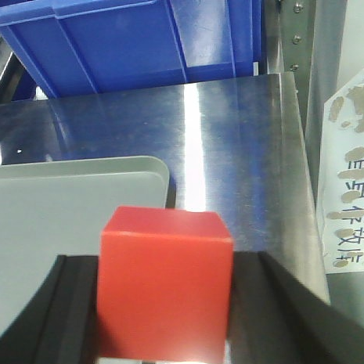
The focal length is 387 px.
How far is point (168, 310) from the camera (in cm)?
10.0
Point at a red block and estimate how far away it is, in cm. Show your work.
Pixel: (166, 286)
Edges: (98, 281), (230, 288)
Size in the image = √((230 − 98)² + (288 − 281)²) = 132 px
Real size ≈ 3.4 cm
Depth = focal length × real size ÷ size in the image = 387 × 3.4 ÷ 132 = 10.0 cm
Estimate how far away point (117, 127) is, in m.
0.490
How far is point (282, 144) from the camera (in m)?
0.400
